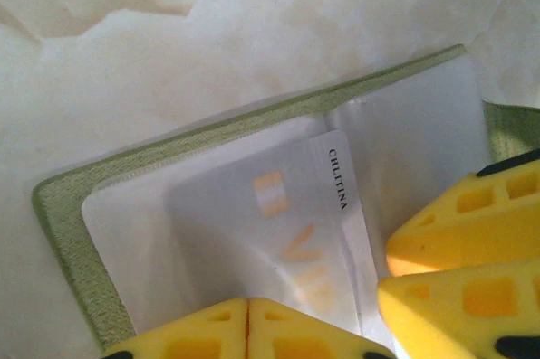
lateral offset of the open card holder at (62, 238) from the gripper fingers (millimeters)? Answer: Left by 40 millimeters.
